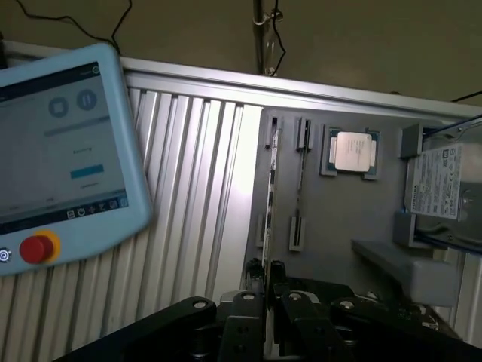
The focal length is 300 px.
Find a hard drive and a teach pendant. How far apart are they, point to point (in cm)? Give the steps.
Hard drive: at (443, 181), depth ≈ 25.8 cm
Teach pendant: at (61, 151), depth ≈ 32.8 cm
Gap in the image plane ≈ 38.0 cm
Depth gap = 32.8 - 25.8 = 7.0 cm
Total distance = √(gap in the image plane² + depth gap²) = √(38.0² + 7.0²) = 38.6 cm
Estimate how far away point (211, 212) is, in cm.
35.1
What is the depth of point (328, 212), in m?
0.34
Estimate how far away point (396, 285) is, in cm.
31.4
